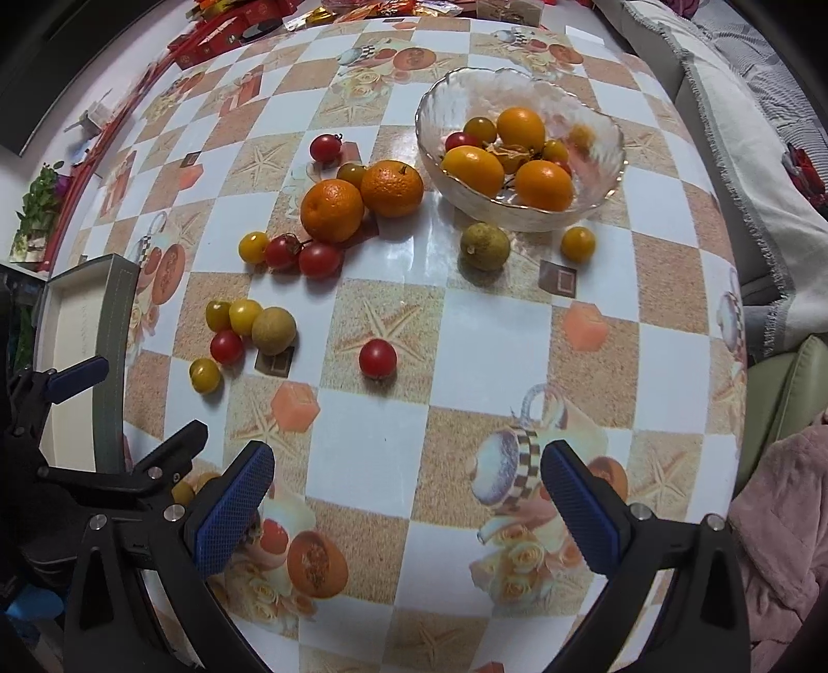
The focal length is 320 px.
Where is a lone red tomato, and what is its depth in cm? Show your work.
Pixel: (378, 359)
Edge pixels: (377, 339), (377, 378)
Size in the image = 378 − 339 = 39 px
Actual size ≈ 2.0 cm
Depth = focal length × actual size / size in the image = 320 × 2.0 / 39 = 16.4 cm
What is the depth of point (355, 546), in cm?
16.1
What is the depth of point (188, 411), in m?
0.183
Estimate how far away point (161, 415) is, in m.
0.186
